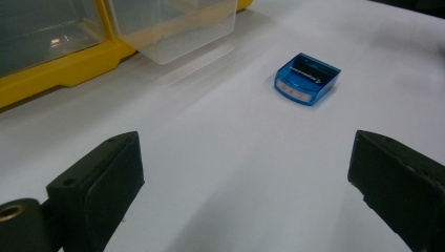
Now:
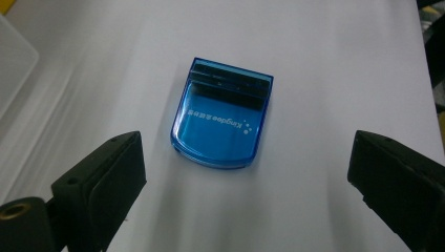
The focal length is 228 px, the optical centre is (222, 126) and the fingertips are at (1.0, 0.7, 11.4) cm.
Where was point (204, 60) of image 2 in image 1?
[305, 54]
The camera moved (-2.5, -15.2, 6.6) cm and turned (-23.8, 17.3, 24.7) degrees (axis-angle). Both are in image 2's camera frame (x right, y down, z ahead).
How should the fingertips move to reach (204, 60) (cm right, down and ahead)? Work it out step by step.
Match in image 1: (305, 54)
Lens distortion: small
Corrected for the turn = (305, 54) rotated by (23.8, -17.3, -24.7) degrees = (177, -87)
Parallax in y = -87 − 60 = -147 px
Pixels from centre = -87 − 126 = -213 px
Depth = (focal length × move down − pixels from centre × move ahead) / parallax = (228 × (-15.2) − (-213) × 6.6) / (-147) = (-3465.6 − (-1405.8)) / (-147) = -2059.8 / (-147) = 14.0 cm
Right of the camera = (x − centre x) × depth / focal length = (204 − 222) × 14.0 / 228 = -1.1 cm
Down from the camera = (y − centre y) × depth / focal length = (60 − 126) × 14.0 / 228 = -4.1 cm
Offset = (right, down, depth) − fingertips = (-1.1, -4.1, 14.0) − (1.0, 0.7, 11.4) = (-2.1, -4.8, 2.6) cm
Between the fingers? no
